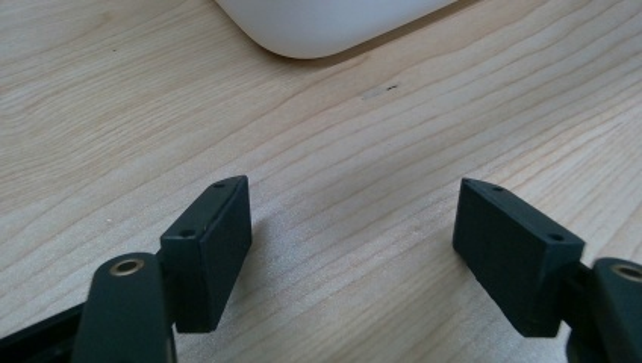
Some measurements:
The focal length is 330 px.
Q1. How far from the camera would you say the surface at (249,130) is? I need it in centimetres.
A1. The surface at (249,130) lies at roughly 12.8 cm from the camera.

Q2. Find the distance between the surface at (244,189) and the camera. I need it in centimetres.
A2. From the viewpoint of this photo, the surface at (244,189) is 9.1 cm away.

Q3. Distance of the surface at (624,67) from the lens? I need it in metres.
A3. The distance between the lens and the surface at (624,67) is 0.146 m.

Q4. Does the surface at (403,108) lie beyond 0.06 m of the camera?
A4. Yes.

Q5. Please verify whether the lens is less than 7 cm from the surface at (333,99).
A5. No.

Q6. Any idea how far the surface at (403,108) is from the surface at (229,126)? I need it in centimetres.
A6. The segment joining the surface at (403,108) and the surface at (229,126) has a length of 7.0 cm.

